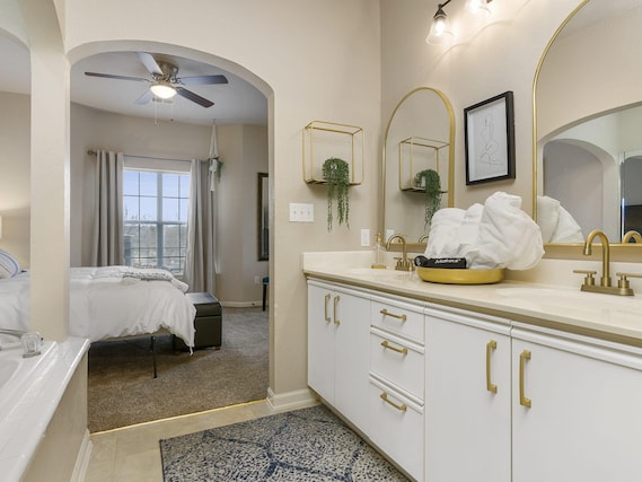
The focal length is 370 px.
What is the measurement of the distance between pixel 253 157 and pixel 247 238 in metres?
1.27

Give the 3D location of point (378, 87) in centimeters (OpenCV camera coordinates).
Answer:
(41, -110, 267)

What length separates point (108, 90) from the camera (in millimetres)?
4549

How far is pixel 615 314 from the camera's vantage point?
92 cm

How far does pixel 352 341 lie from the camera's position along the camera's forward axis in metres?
1.86

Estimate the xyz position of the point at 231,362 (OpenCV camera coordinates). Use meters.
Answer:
(-0.75, 1.03, 3.20)

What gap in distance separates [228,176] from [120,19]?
13.0ft

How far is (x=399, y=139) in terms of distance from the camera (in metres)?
2.44

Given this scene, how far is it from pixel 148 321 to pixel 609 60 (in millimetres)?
3120

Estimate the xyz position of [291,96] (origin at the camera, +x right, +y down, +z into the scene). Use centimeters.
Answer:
(-18, -92, 240)

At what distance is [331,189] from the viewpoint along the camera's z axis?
2.44 metres

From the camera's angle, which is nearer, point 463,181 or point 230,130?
point 463,181

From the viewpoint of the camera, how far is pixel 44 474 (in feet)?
3.53

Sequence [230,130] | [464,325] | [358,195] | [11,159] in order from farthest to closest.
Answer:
[230,130] > [11,159] > [358,195] > [464,325]

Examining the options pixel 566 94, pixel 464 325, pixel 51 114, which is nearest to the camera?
pixel 464 325

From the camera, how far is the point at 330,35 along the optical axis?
8.31 ft

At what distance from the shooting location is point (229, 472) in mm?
1683

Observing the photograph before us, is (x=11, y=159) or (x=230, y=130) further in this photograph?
(x=230, y=130)

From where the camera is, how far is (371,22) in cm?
266

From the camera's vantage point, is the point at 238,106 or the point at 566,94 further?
the point at 238,106

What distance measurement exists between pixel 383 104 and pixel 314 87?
518 mm

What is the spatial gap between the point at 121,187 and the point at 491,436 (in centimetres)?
560

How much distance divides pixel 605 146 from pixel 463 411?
1104 millimetres
